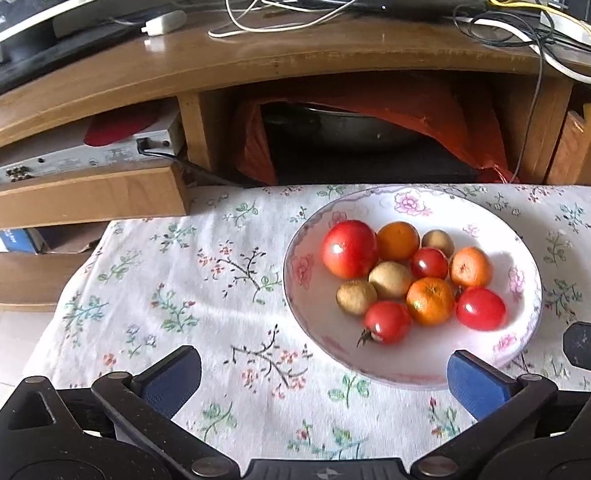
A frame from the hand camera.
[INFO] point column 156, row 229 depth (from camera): 356mm
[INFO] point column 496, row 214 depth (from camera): 331mm
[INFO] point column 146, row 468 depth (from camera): 56mm
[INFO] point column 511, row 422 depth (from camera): 66mm
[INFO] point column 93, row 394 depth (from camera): 86mm
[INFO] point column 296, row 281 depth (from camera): 261mm
